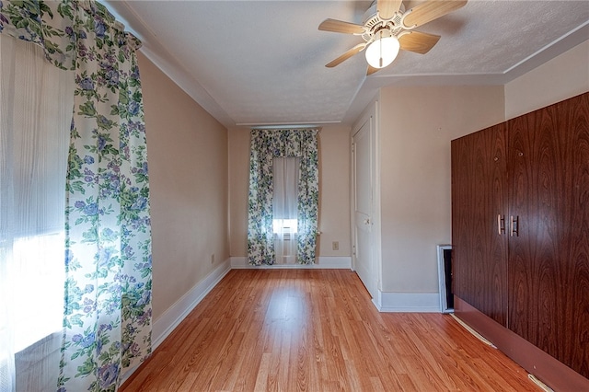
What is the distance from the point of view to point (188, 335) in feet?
6.60

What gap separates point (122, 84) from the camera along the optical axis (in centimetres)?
146

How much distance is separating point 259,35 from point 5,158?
150 centimetres

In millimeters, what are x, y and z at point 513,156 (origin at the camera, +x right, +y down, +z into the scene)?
(1596, -284, 1651)

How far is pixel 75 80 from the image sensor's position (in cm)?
117

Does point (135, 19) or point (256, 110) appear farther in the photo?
point (256, 110)

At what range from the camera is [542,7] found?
4.56 ft

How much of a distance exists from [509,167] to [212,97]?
2840 mm

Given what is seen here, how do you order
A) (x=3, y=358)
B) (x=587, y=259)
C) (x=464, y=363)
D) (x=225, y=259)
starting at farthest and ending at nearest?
(x=225, y=259)
(x=464, y=363)
(x=587, y=259)
(x=3, y=358)

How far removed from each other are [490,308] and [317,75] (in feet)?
8.11

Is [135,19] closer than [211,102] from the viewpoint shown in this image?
Yes

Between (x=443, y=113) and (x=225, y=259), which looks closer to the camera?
(x=443, y=113)

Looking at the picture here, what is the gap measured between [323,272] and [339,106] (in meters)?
2.48

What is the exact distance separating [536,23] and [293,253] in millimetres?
3536

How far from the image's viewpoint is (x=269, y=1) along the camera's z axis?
4.29ft

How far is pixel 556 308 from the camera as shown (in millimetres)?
1386

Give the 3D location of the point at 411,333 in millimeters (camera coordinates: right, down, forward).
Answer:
(1043, 1223, 2020)

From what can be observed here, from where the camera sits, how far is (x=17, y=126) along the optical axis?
1.00 meters

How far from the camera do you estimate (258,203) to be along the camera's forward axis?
3752 mm

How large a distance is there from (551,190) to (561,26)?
1.16 metres

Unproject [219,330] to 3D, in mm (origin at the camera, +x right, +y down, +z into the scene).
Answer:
(-686, 1234, 2078)

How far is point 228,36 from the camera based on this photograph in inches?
62.8

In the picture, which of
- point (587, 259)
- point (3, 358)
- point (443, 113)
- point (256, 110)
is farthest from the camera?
point (256, 110)
